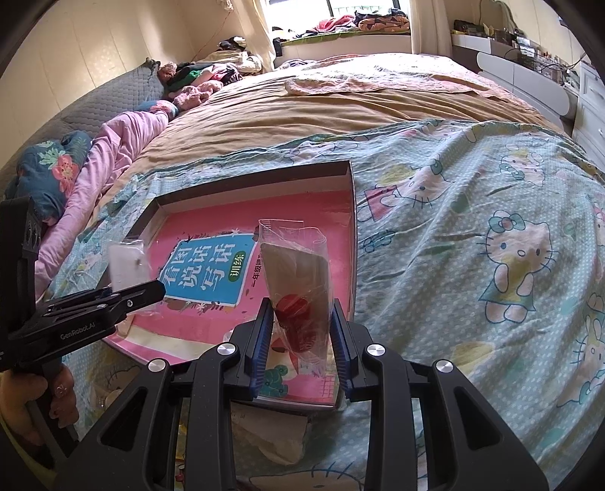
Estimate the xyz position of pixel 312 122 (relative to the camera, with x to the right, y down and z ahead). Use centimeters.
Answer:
(2.4, -25.3, 41.9)

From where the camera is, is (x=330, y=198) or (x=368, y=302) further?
(x=330, y=198)

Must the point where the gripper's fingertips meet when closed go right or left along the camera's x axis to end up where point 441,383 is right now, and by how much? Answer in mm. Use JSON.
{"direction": "right", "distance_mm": 44}

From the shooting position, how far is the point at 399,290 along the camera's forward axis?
158 millimetres

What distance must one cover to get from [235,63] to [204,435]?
2420mm

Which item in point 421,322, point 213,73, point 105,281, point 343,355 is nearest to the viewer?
point 343,355

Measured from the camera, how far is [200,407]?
4.9 centimetres

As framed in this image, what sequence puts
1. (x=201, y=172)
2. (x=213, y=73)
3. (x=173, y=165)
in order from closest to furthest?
(x=201, y=172) → (x=173, y=165) → (x=213, y=73)

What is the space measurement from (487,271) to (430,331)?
7.3 cm

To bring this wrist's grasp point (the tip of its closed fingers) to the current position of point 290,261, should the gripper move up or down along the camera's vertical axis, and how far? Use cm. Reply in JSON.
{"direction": "up", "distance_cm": 3.1}

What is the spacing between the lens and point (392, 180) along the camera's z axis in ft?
0.79

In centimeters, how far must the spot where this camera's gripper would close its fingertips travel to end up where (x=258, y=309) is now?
6.9

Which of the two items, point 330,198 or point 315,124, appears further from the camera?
point 315,124

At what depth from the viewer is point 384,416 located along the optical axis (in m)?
0.05

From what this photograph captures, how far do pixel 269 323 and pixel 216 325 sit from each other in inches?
4.19

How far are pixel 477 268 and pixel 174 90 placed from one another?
231.5 centimetres

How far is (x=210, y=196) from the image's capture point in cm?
29.8

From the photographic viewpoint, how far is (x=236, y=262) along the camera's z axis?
0.731 ft

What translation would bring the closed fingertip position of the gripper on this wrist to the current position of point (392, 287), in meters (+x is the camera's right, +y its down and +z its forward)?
(0.070, -0.006, 0.039)

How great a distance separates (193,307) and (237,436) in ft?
0.43

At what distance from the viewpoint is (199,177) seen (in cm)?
38.6

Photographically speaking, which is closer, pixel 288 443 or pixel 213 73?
pixel 288 443

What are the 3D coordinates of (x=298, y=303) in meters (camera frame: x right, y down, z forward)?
(-0.001, 0.026, 0.107)

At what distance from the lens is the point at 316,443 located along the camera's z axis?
0.367 feet

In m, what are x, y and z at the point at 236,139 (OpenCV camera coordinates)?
(-0.147, -0.251, 0.477)

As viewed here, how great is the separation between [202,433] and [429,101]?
0.60 meters

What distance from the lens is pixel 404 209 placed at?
0.20 m
